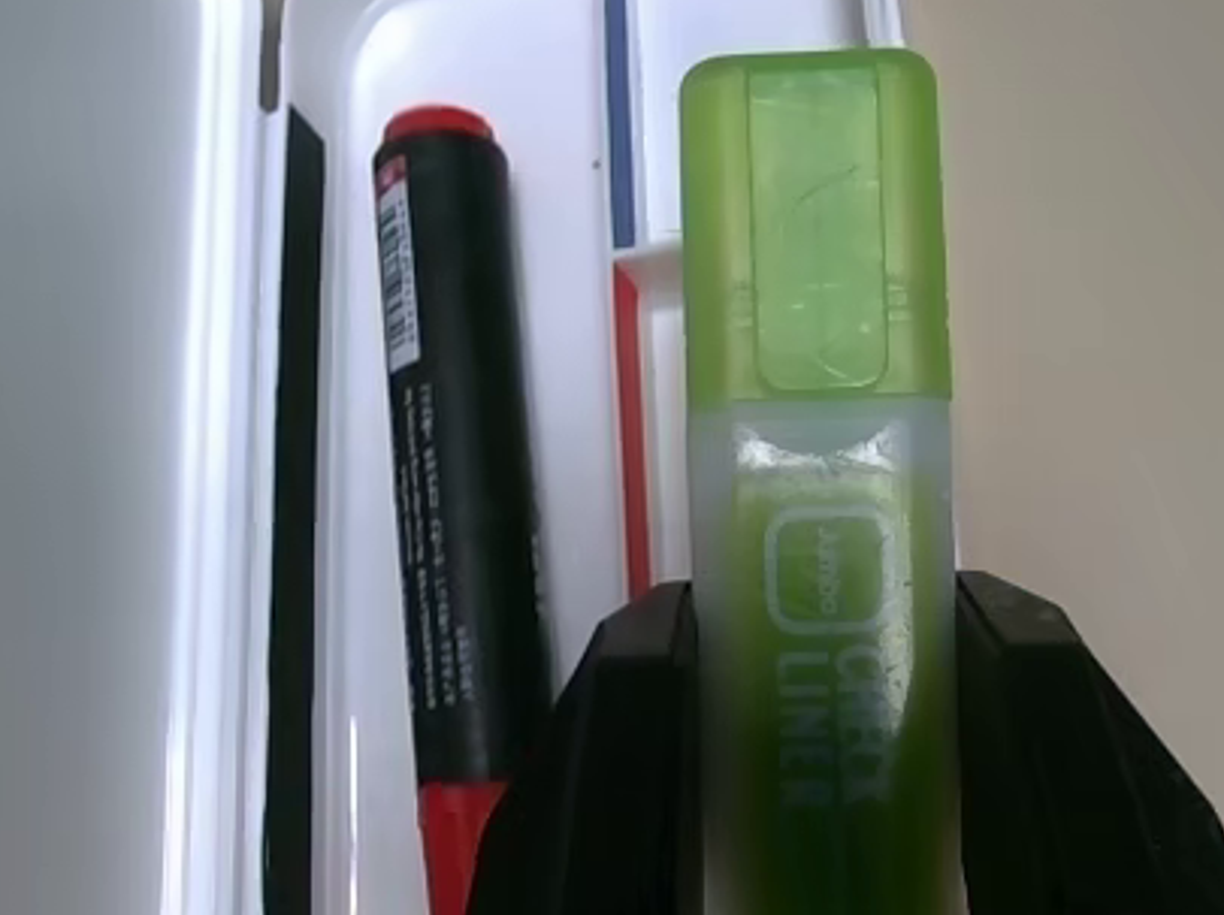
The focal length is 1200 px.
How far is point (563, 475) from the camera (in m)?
0.160
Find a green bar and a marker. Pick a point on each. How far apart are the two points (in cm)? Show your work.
Green bar: pixel (808, 451), depth ≈ 10.4 cm
Marker: pixel (451, 514), depth ≈ 14.9 cm
Offset in the image plane ≈ 4.2 cm
Depth offset = 14.9 − 10.4 = 4.5 cm
Distance = √(offset in the image plane² + depth offset²) = √(4.2² + 4.5²) = 6.2 cm
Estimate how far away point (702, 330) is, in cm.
10.7
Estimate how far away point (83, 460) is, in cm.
13.6
